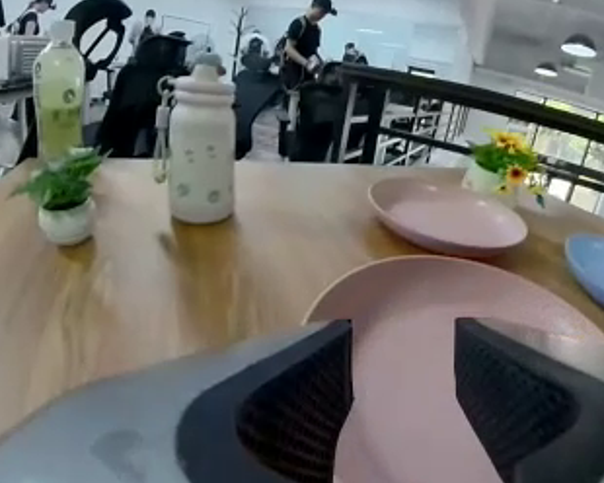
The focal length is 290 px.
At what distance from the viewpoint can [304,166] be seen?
2.000ft

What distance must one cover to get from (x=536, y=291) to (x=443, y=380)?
136mm

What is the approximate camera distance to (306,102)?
4.963ft

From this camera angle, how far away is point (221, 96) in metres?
0.309

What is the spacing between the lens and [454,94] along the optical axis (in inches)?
33.25

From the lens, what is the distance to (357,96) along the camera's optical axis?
1.140 m

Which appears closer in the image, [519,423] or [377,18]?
[519,423]

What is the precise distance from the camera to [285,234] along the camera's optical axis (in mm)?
369

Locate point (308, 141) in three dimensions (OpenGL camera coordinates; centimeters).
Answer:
(2.1, 57.0, -165.3)

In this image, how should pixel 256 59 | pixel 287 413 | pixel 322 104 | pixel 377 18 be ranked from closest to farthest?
pixel 287 413 < pixel 322 104 < pixel 256 59 < pixel 377 18

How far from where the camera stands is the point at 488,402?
0.081 m

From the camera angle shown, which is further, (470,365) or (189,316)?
(189,316)

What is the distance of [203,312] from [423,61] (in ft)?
18.759

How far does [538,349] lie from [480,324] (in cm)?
2.7

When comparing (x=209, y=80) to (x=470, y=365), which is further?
(x=209, y=80)

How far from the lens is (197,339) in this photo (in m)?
0.228

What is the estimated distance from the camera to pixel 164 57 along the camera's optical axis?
125.1 cm

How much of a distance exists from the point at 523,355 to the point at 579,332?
0.728 feet

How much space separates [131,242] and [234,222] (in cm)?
12.0

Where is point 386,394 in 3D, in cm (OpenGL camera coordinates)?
(5.1, -10.6, -19.0)

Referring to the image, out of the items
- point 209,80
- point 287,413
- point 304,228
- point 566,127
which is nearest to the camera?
point 287,413

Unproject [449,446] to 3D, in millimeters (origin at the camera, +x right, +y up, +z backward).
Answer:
(77, -130, -152)

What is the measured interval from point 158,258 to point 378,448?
0.256m
